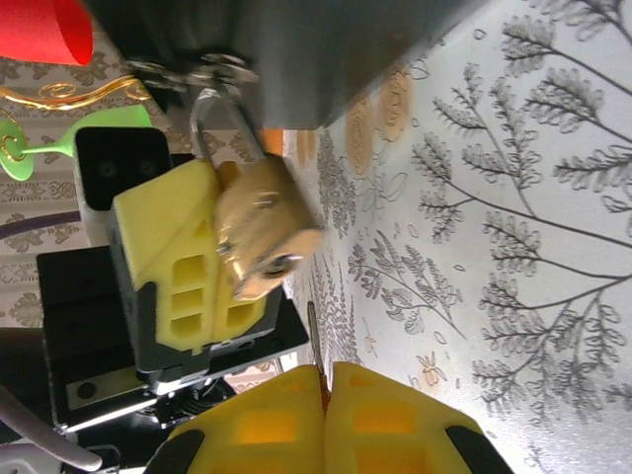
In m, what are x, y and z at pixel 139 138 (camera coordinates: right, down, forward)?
(-0.090, -0.049, 0.193)

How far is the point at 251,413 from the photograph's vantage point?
71mm

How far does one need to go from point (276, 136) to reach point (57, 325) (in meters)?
0.314

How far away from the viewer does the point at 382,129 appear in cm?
15.5

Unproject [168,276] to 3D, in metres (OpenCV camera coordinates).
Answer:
(-0.044, 0.012, 0.113)

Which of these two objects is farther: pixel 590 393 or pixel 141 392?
pixel 141 392

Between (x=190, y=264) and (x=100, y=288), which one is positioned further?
(x=100, y=288)

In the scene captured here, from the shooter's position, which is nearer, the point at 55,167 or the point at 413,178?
the point at 413,178

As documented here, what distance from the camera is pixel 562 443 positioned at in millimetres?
78

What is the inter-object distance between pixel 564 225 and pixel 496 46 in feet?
0.145

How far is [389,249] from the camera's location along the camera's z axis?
15.8 centimetres

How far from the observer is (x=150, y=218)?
113mm

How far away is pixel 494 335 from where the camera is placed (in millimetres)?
97

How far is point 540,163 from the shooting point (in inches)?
3.07

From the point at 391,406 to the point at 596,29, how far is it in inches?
2.93

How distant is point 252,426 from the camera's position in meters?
0.070

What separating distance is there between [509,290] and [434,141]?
5.1 centimetres

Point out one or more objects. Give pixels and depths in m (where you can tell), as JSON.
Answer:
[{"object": "keyhole", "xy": [278, 266], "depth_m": 0.102}, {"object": "padlock", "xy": [262, 222], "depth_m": 0.097}, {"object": "key", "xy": [313, 330]}]
